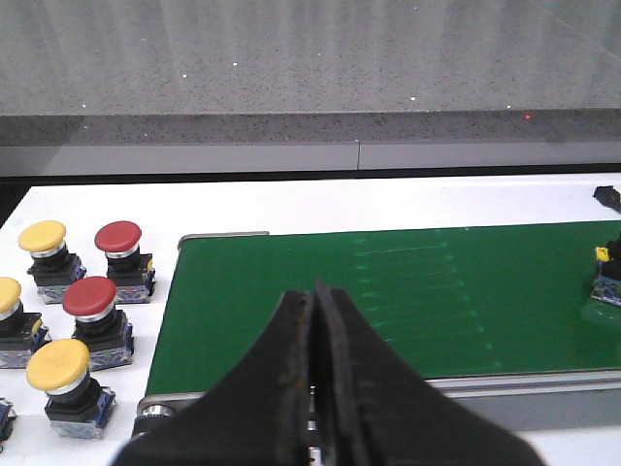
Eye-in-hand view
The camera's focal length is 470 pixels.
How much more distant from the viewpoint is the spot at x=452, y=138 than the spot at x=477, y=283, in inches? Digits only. 8.0
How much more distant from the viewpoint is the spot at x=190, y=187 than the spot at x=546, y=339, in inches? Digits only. 10.6
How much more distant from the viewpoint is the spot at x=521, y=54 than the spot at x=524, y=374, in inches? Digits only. 14.9
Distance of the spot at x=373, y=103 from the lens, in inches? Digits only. 22.3
